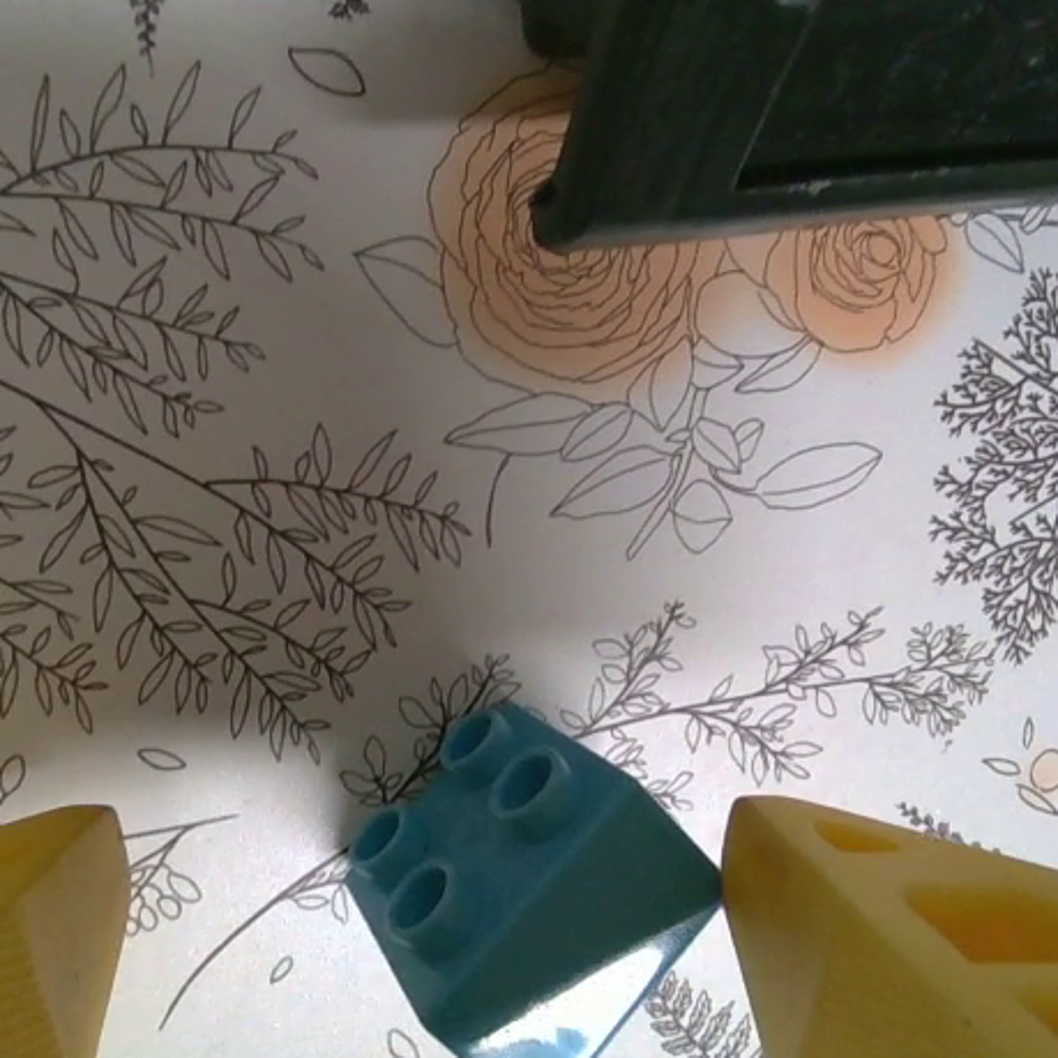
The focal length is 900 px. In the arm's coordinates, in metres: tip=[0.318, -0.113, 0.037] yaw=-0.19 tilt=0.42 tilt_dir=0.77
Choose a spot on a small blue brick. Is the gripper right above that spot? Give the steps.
Small blue brick: at (529, 897)
Spot straight below the gripper: (377, 758)
Offset right in the image ≈ 0.009 m
Offset up in the image ≈ -0.003 m
Image right, in the arm's axes = (cos(yaw), sin(yaw)) = (cos(-0.19), sin(-0.19)) = (0.982, -0.189)
Image up, in the arm's axes = (-sin(yaw), cos(yaw)) = (0.189, 0.982)
Move = offset right × image right + offset up × image up = 0.009 × (0.982, -0.189) + (-0.003) × (0.189, 0.982) = (0.008, -0.005) m
Target = tip + move = (0.318, -0.113) + (0.008, -0.005) = (0.326, -0.118) m
Length of the move = √(0.008² + (-0.005)²) = 0.009 m
Lined up (within 0.02 m)? 0.009 < 0.02, so yes
